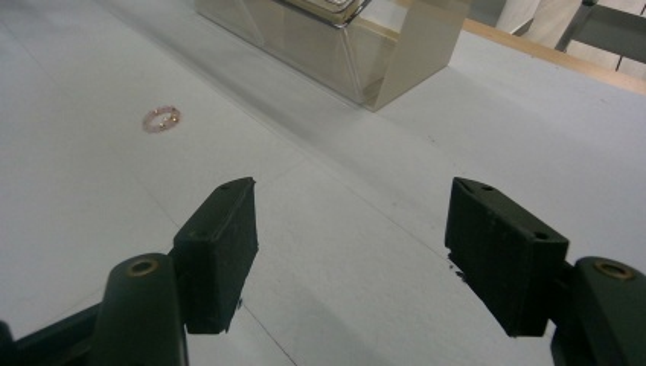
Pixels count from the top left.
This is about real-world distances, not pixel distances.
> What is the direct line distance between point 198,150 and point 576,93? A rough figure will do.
approx. 34 cm
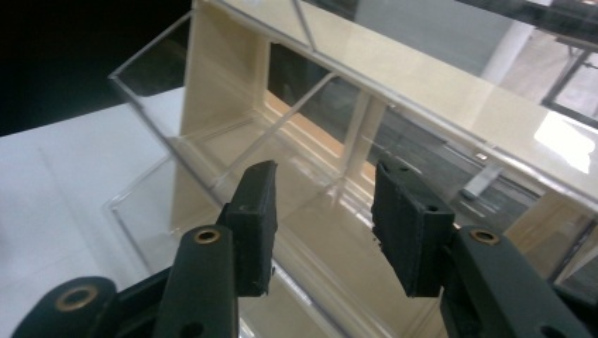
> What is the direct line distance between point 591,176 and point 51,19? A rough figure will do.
approx. 78 cm
